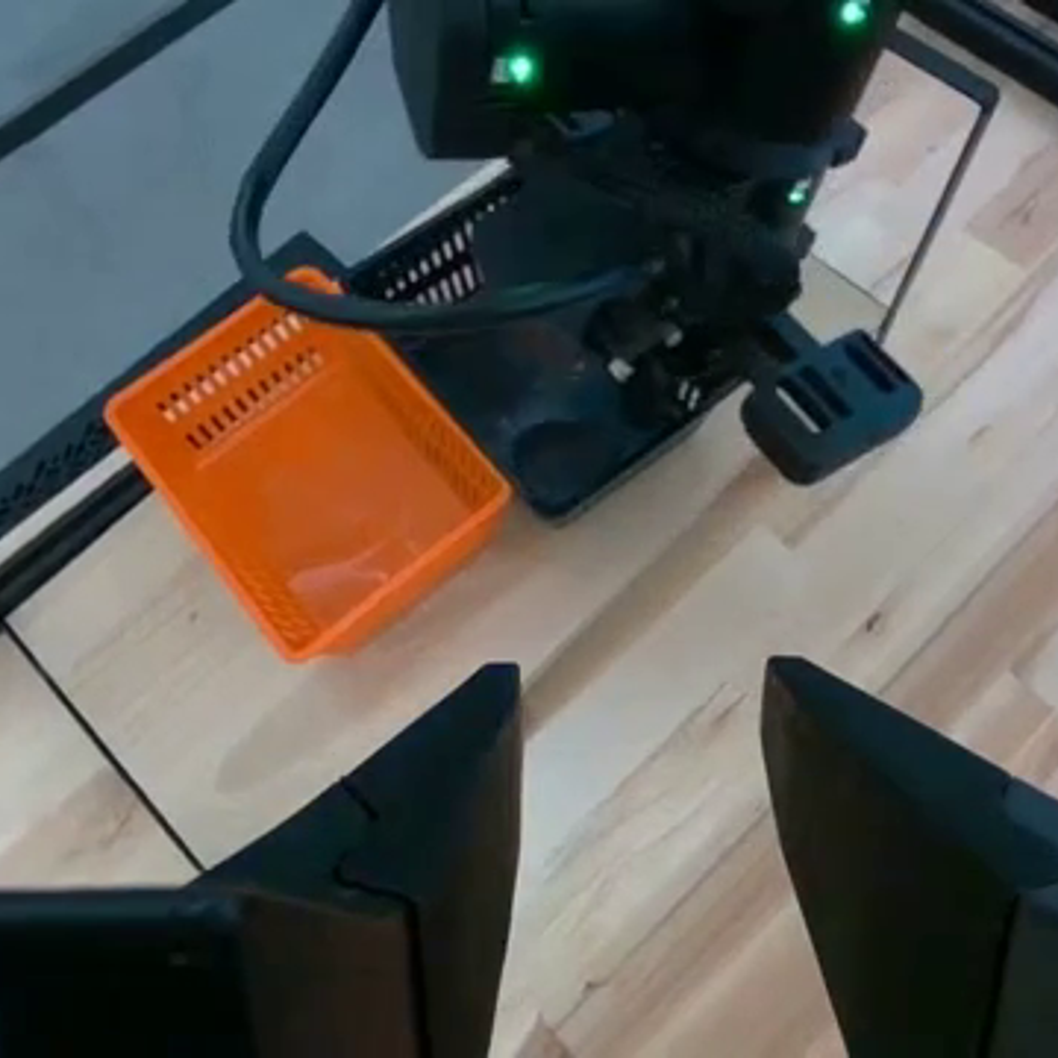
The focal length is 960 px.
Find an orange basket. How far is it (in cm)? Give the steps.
Position in the image: (312, 468)
Endpoints: (203, 548), (419, 380)
Apparent span = sqrt((419 - 203)^2 + (548 - 380)^2) = 274 px
Actual span ≈ 12.4 cm
Distance from the camera = focal length * actual span / apparent span = 960 * 12.4 / 274 = 43.4 cm
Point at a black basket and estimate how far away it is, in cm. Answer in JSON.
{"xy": [574, 456], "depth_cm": 48.0}
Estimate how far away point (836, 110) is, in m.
0.259
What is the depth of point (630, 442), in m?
0.481
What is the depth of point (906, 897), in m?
0.072
